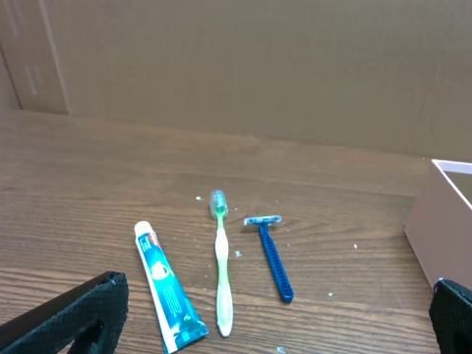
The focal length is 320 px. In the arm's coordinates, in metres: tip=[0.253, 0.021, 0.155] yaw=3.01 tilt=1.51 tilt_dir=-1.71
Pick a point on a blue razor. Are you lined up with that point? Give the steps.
Blue razor: at (262, 221)
Where the gripper would land if lowered vertically: below the picture
Gap right in the picture: about 0.001 m
Gap up in the picture: about 0.232 m
Picture right, in the arm's axes = (cos(yaw), sin(yaw)) = (cos(3.01), sin(3.01)) = (-0.991, 0.131)
Picture up, in the arm's axes = (-sin(yaw), cos(yaw)) = (-0.131, -0.991)
Move = gap right * picture right + gap up * picture up = 0.001 * (-0.991, 0.131) + 0.232 * (-0.131, -0.991) = (-0.031, -0.230) m
Goal = tip + move = (0.253, 0.021) + (-0.031, -0.230) = (0.222, -0.209) m
Distance to move = sqrt((-0.031)^2 + (-0.230)^2) = 0.232 m
Lined up (within 0.02 m)? 0.232 >= 0.02, so no
